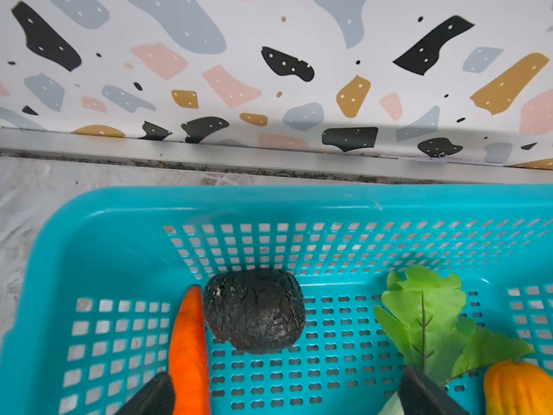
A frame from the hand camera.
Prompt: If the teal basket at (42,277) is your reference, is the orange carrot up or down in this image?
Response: down

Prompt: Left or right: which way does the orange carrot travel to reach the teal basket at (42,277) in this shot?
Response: left

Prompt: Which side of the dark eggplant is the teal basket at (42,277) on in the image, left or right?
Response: left

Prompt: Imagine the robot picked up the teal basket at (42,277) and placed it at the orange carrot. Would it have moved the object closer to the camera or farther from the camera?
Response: farther

